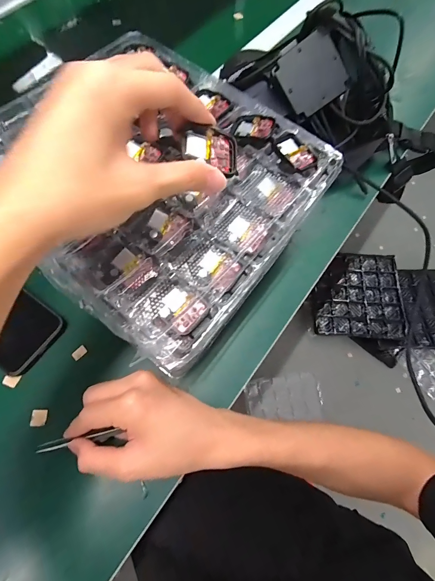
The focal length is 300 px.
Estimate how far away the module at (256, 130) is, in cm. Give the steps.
Endpoints: (231, 129), (274, 129)
Physical size ≈ 4.4 cm
Size in the image = 274 - 231 = 43 px
Depth = focal length × physical size / size in the image = 300 × 4.4 / 43 = 30.7 cm
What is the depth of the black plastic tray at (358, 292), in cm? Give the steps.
Endpoints: (311, 297), (402, 297)
Physical size ≈ 33.5 cm
Size in the image = 402 - 311 = 91 px
Depth = focal length × physical size / size in the image = 300 × 33.5 / 91 = 110.4 cm
